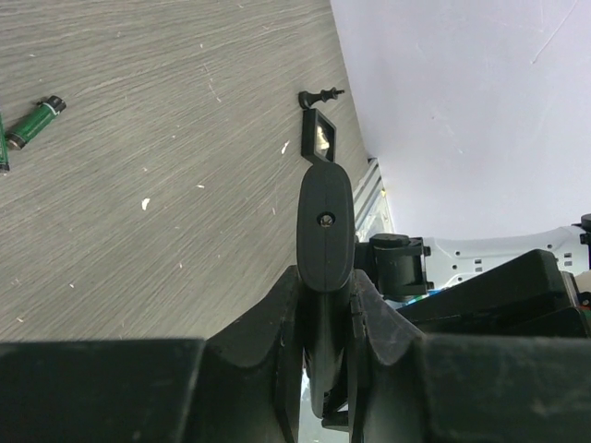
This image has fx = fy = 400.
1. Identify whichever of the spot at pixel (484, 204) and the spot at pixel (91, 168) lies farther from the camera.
the spot at pixel (484, 204)
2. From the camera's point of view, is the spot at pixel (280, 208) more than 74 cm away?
nope
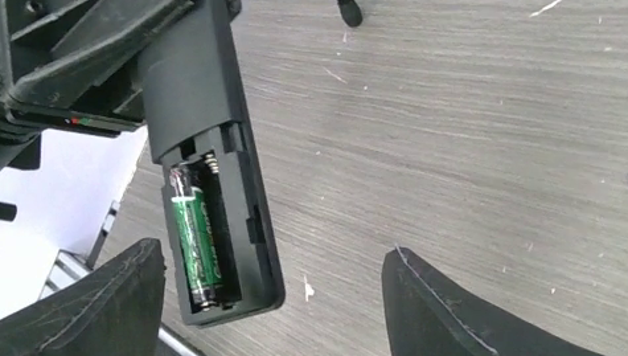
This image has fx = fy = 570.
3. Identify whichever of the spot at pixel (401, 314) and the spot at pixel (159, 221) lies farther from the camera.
the spot at pixel (159, 221)
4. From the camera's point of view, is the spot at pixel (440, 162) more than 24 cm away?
yep
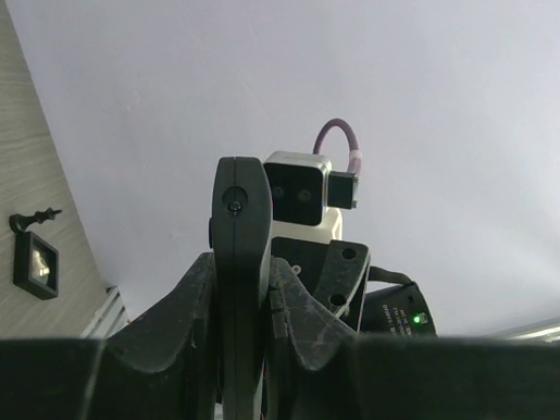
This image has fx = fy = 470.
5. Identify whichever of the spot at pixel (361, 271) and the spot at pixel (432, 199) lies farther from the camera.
the spot at pixel (432, 199)
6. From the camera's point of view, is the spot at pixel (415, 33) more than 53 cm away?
yep
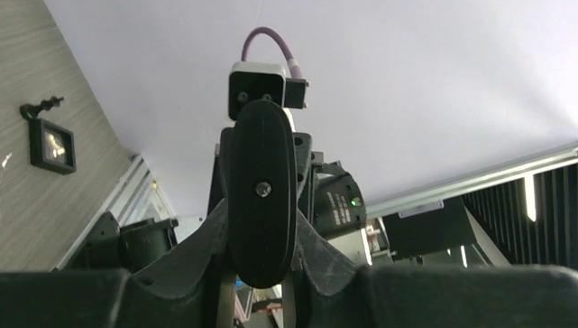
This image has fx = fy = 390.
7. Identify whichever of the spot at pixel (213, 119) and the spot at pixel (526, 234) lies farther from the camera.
the spot at pixel (526, 234)
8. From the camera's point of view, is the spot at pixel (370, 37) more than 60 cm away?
yep
